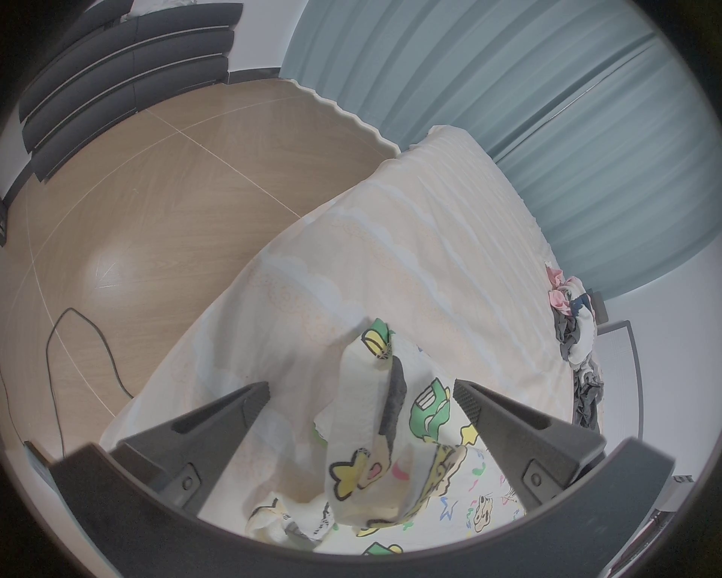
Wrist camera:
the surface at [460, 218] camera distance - 26.1cm
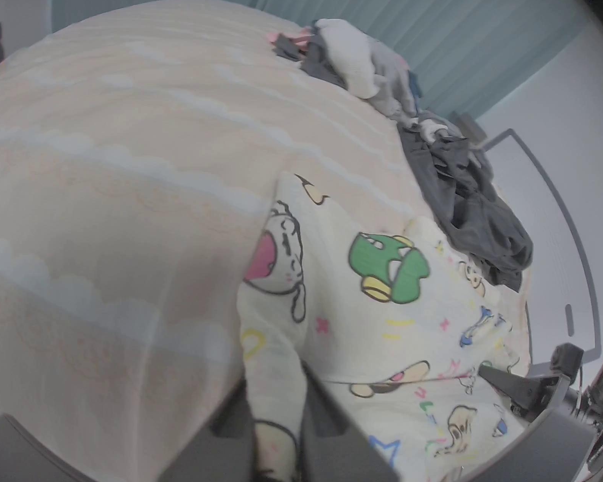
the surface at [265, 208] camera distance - 11.0cm
